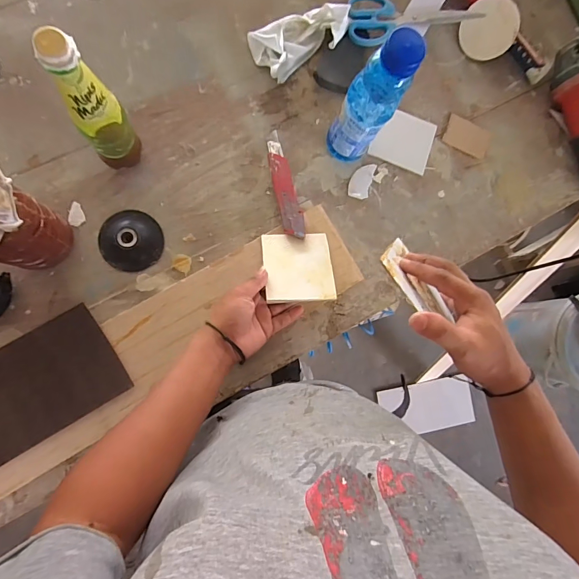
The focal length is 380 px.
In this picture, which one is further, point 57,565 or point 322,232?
point 322,232

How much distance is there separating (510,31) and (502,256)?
39.25 inches

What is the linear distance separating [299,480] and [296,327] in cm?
28.6

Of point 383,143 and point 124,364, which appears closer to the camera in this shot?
point 124,364

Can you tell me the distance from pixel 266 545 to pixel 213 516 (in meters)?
0.040

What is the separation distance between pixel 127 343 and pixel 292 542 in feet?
1.260

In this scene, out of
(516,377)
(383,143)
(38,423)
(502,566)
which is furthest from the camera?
(383,143)

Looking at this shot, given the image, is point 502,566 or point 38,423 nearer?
point 502,566

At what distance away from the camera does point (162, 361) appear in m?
0.509

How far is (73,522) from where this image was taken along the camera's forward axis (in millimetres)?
299

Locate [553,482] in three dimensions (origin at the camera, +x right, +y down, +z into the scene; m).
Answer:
(0.235, 0.172, 0.330)

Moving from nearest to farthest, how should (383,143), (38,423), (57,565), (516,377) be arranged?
1. (57,565)
2. (516,377)
3. (38,423)
4. (383,143)

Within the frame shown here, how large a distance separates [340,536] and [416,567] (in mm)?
42

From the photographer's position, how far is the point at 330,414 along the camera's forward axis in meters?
0.355

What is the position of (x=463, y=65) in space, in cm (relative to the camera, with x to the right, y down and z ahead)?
(28.5, -36.5, 63.0)

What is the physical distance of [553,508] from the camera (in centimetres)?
33.1

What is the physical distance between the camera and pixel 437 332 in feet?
1.060

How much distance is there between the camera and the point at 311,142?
581 millimetres

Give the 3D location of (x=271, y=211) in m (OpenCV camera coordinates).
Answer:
(-0.026, -0.114, 0.565)

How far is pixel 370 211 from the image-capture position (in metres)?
0.585

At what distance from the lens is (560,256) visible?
2.562 ft

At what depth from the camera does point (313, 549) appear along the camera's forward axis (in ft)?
0.646

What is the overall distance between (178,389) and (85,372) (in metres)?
0.180
